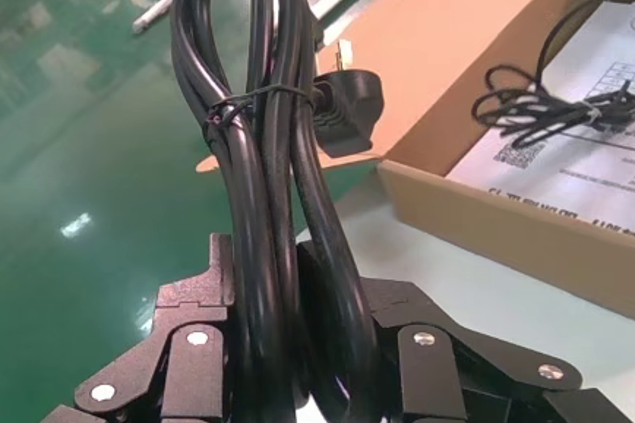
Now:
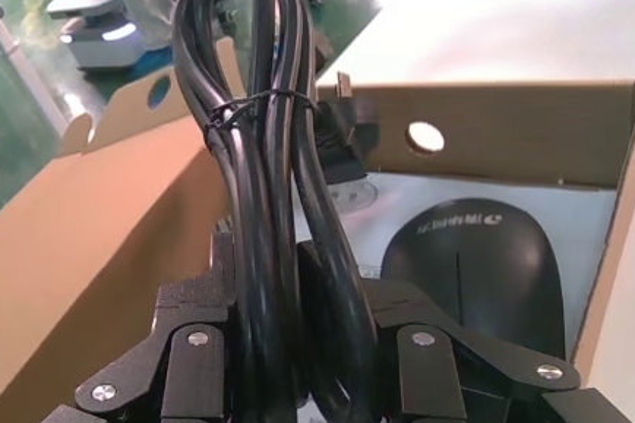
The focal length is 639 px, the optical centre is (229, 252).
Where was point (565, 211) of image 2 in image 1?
out of view
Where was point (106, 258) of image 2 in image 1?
[481, 50]
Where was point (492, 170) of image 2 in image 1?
out of view
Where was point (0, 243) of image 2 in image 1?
[357, 52]
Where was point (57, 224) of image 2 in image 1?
[416, 36]
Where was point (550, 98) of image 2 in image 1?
out of view
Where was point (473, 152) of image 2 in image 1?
out of view
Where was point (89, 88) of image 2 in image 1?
out of view
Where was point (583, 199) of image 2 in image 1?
out of view
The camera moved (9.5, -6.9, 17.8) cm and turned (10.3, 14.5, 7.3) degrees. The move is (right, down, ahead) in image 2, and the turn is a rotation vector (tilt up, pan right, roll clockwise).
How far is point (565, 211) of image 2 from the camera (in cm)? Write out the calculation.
In image 1: out of view, so can't triangulate
Depth ≈ 26.0 cm
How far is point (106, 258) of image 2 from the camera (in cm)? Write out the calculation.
In image 1: (481, 50)
Lens distortion: small
With the camera's turn undone = (481, 50) rotated by (-10.3, -14.5, -7.3) degrees = (284, 162)
Parallax in x = 284 - 106 = 178 px
Pixels from centre = 284 - 229 = 55 px
Depth = (focal length · move right - pixels from centre · move ahead) / parallax = (639 · 9.5 - 55 · 17.8) / 178 = (6070.5 - 979) / 178 = 5091.5 / 178 = 28.6 cm
